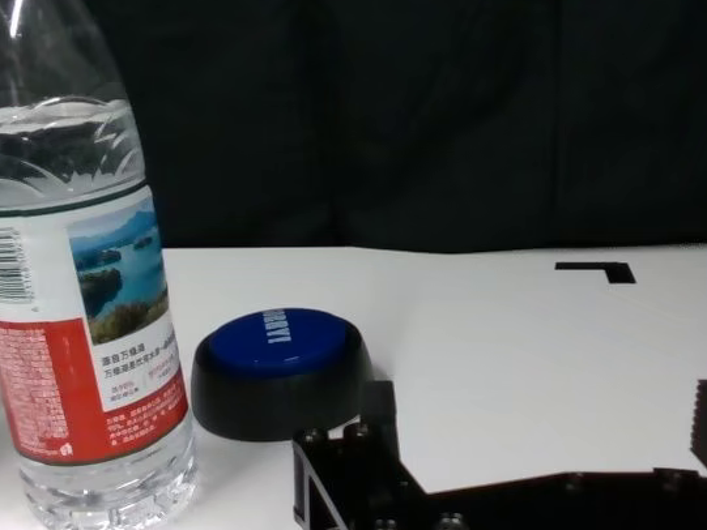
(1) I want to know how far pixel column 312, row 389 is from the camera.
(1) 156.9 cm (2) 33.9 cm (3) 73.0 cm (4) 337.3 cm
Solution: (2) 33.9 cm
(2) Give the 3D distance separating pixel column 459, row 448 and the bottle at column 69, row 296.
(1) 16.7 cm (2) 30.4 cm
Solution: (1) 16.7 cm
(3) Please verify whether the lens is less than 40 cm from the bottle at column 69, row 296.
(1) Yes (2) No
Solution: (1) Yes
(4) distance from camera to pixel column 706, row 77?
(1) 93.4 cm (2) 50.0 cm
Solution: (2) 50.0 cm
